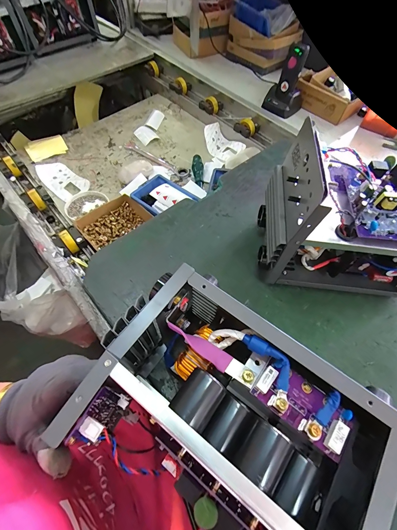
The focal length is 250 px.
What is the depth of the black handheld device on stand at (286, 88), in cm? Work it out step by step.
Edges: (308, 46), (275, 114)
Actual size ≈ 19.4 cm
Size in the image = √((308 − 275)² + (114 − 46)²) = 76 px
Depth = focal length × actual size ÷ size in the image = 250 × 19.4 ÷ 76 = 63.8 cm
